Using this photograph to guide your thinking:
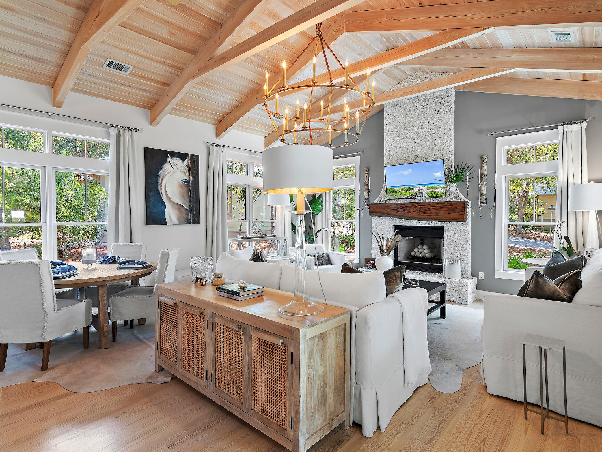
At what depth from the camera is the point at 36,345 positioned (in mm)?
3407

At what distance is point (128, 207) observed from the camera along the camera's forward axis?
15.9 feet

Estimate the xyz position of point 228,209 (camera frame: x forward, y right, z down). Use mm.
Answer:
(6513, -1393, -322)

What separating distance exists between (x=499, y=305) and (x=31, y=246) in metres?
5.12

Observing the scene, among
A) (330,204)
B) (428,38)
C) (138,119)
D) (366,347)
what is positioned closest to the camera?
(366,347)

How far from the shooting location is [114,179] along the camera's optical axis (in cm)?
473

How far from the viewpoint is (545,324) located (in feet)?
7.12

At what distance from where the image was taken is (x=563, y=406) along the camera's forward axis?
2025 mm

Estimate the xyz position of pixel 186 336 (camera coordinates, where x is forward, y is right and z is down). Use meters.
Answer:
(2.44, -0.82, 0.79)

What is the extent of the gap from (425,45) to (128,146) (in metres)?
4.14

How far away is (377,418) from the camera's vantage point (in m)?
2.02

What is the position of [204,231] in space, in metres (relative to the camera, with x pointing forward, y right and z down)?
(5.90, -1.67, 0.09)

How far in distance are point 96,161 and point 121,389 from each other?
3.35 meters

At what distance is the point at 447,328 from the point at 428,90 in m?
3.48

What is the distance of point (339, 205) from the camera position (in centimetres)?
730

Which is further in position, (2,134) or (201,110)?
(201,110)

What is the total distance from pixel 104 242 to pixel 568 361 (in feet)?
17.6

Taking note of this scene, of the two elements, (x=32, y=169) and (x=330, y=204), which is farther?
(x=330, y=204)

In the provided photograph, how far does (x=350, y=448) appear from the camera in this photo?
6.09 feet

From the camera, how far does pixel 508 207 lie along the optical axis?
5.06m

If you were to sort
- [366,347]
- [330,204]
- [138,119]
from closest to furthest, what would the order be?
[366,347] < [138,119] < [330,204]

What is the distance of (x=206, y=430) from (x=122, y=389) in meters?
0.91
